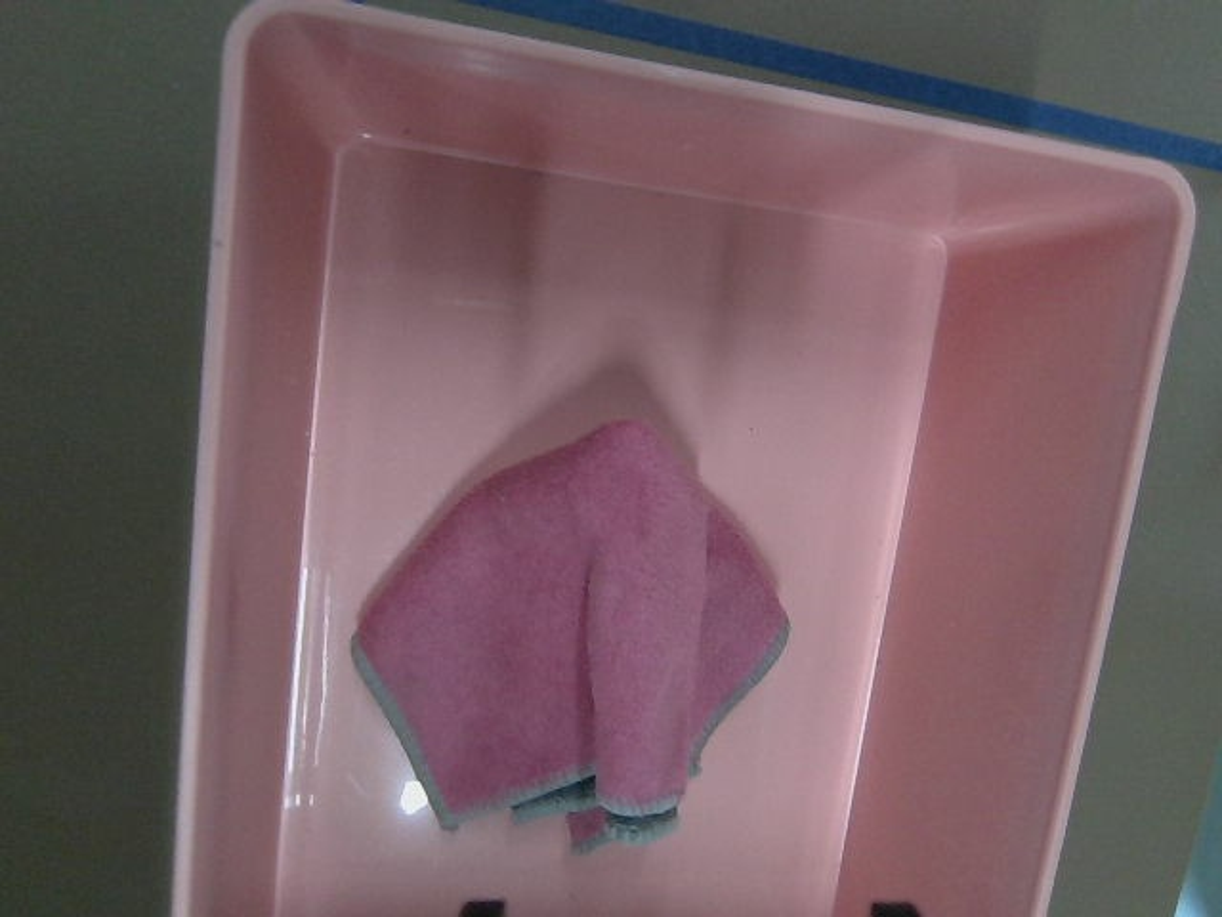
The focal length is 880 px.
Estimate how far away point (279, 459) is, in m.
0.260
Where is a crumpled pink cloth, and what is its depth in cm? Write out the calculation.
Position in the image: (585, 633)
Opposite edges: (401, 745), (758, 554)
Span in pixels = sqrt((758 - 401)**2 + (745 - 554)**2) = 405 px
Actual span ~ 14.4 cm
Distance = focal length * actual span / span in pixels = 880 * 14.4 / 405 = 31.3 cm
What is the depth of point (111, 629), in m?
0.301
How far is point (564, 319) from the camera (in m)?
0.307
